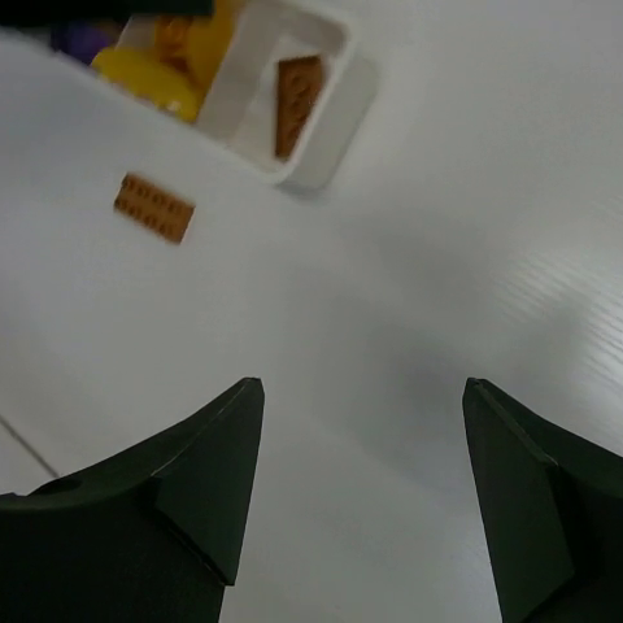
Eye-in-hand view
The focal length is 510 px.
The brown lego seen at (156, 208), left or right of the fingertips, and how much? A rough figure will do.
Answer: Around 15 cm left.
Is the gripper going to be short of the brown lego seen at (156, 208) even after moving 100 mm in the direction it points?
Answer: yes
